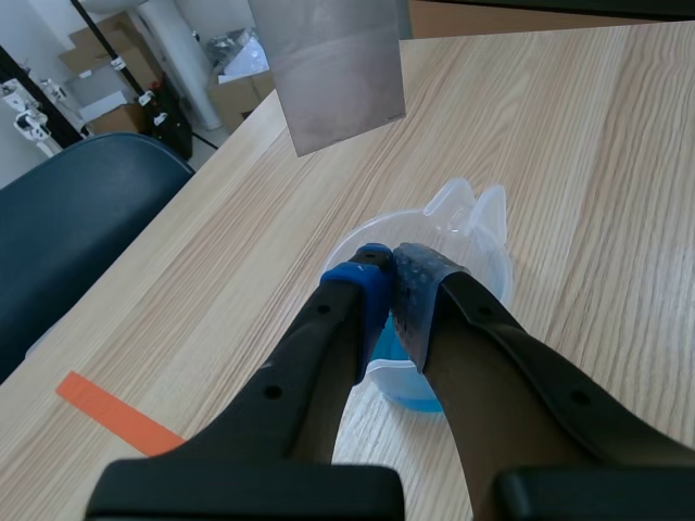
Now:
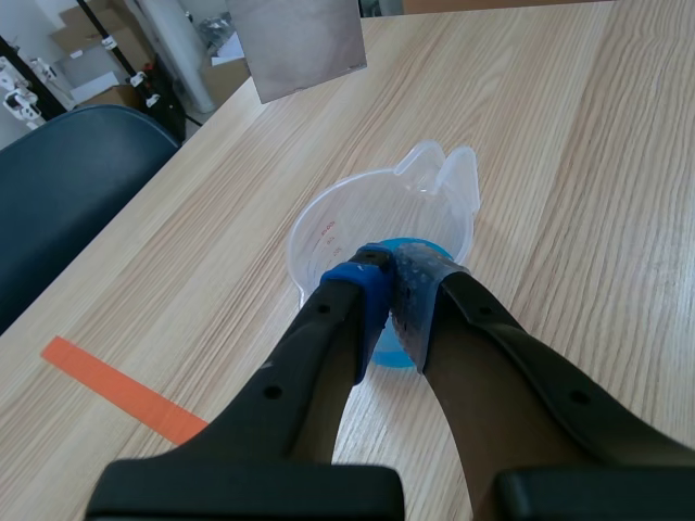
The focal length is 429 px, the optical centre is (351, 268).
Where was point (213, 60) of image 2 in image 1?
[220, 78]
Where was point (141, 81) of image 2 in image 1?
[149, 100]
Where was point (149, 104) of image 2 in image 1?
[157, 123]
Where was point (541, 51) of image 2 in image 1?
[559, 77]
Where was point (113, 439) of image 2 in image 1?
hidden
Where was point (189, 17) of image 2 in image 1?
[196, 37]
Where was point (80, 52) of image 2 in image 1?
[89, 72]
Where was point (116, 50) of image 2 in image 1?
[125, 70]
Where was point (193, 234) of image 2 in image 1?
[210, 265]
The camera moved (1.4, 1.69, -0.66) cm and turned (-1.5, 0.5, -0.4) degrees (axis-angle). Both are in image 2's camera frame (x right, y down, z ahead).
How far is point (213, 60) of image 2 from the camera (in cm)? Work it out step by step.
Same point in image 1: (220, 78)
Lens distortion: small
Corrected for the turn = (220, 78) rotated by (1.5, -0.5, 0.4) degrees = (216, 63)
Shift in x = 216 - 213 = 3 px, too small to triangulate
Depth ≈ 195.2 cm
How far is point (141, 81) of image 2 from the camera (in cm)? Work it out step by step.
Same point in image 1: (149, 100)
Lens distortion: small
Corrected for the turn = (149, 100) rotated by (1.5, -0.5, 0.4) degrees = (143, 85)
Shift in y = 85 - 81 = 4 px, too small to triangulate
Depth ≈ 170.1 cm
